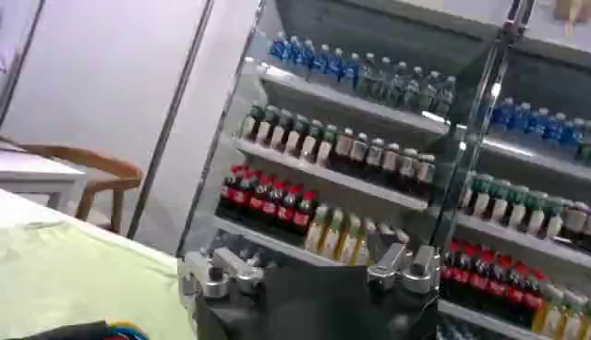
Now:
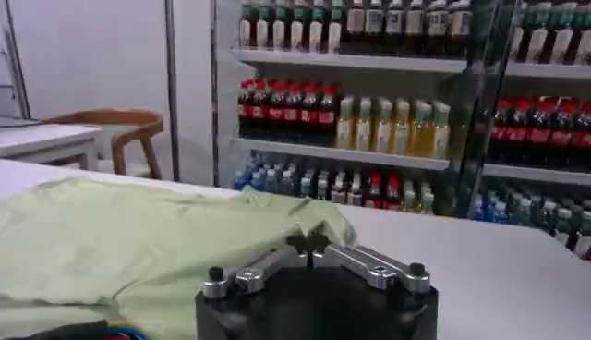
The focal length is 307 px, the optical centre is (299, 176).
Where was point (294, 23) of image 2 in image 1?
[292, 132]
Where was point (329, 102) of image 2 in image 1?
[306, 205]
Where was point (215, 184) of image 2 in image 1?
[179, 253]
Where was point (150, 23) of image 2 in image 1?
[161, 90]
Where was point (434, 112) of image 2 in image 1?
[395, 238]
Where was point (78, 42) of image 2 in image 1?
[85, 84]
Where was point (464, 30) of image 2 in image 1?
[428, 178]
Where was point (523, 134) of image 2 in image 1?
[466, 277]
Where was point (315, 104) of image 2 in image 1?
[293, 204]
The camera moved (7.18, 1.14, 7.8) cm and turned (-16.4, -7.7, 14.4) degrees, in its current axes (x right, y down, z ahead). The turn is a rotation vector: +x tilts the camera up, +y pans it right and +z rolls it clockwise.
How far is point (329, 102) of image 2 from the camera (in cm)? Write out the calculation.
In image 1: (306, 205)
Lens distortion: small
Corrected for the turn = (306, 205) rotated by (16.4, 7.7, -14.4) degrees = (344, 109)
Shift in x = 344 - 329 = 15 px
Pixels from centre = 344 - 299 = 45 px
Depth = (focal length * move right - pixels from centre * move ahead) / shift = (307 * 7.18 - 45 * 7.8) / 15 = (2204.26 - 351) / 15 = 1853.26 / 15 = 123.6 cm
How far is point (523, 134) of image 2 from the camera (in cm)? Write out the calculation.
In image 1: (466, 277)
Lens distortion: small
Corrected for the turn = (466, 277) rotated by (16.4, 7.7, -14.4) degrees = (527, 140)
Shift in y = 140 - 134 = 6 px, too small to triangulate
Depth: about 109.5 cm
